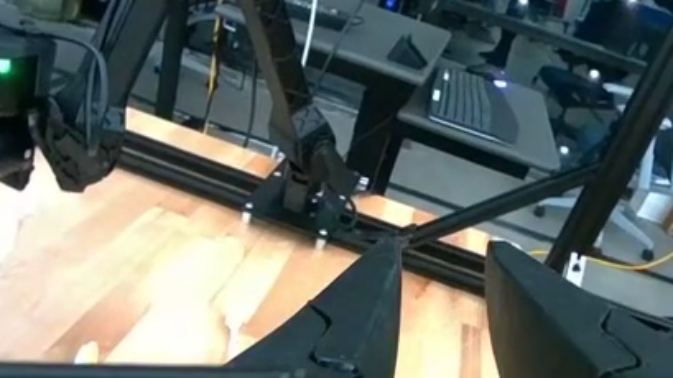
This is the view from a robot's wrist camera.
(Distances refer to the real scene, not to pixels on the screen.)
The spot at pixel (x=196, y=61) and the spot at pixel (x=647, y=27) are 293.0 cm apart.
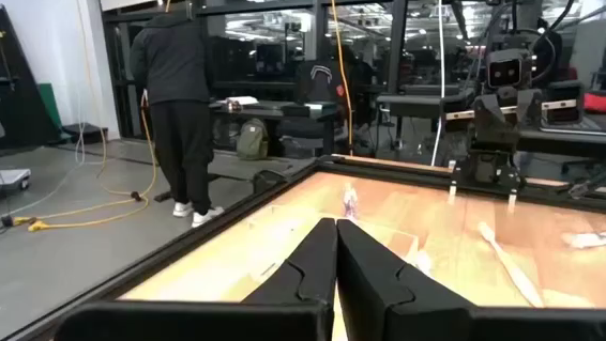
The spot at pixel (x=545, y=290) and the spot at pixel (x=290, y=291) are 46.8 cm apart.
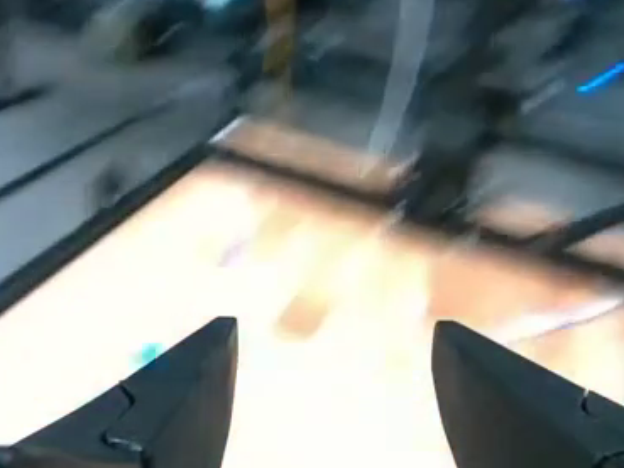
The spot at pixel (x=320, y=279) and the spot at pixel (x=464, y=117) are 27.1 cm apart.
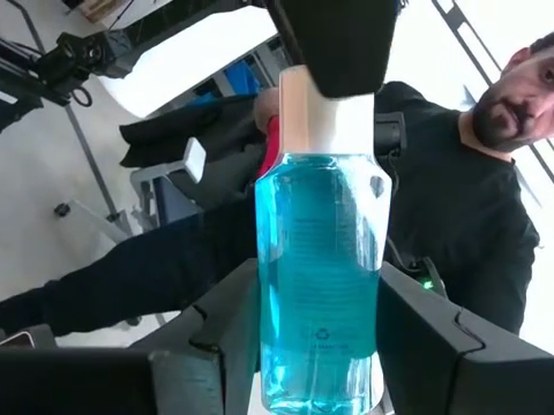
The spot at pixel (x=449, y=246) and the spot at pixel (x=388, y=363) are 50.7 cm apart.
